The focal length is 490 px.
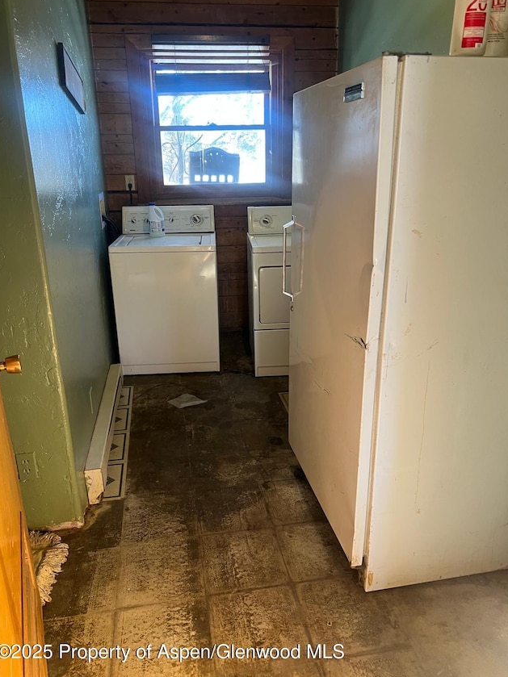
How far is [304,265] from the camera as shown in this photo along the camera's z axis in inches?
72.6

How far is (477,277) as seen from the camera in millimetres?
1311

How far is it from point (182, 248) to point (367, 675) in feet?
7.60

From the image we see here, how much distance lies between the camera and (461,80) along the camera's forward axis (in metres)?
1.16

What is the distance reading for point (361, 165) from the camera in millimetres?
1298

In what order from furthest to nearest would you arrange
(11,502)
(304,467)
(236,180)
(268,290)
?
(236,180), (268,290), (304,467), (11,502)

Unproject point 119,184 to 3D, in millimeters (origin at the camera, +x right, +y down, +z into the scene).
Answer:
(-954, -1097, 3500)

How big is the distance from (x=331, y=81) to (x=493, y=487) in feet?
4.36

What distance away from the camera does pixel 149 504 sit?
200 cm

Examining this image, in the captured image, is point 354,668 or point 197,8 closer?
point 354,668

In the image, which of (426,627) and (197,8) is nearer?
(426,627)

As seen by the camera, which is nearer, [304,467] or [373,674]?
[373,674]

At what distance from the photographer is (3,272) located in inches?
60.5

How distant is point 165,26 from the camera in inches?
128

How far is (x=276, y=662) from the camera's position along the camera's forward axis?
1.36 meters

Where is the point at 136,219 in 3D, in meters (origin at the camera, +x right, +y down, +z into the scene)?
(-0.81, -0.82, 3.39)

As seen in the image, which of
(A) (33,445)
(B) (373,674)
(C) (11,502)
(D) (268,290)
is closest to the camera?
(C) (11,502)

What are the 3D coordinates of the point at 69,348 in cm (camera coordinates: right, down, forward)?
(-71, 4, 190)

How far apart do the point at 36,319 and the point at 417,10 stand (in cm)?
221

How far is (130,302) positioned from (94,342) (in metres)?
0.58

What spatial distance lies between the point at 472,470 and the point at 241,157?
2871 millimetres

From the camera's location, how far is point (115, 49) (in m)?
3.25

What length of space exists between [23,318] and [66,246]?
50 cm
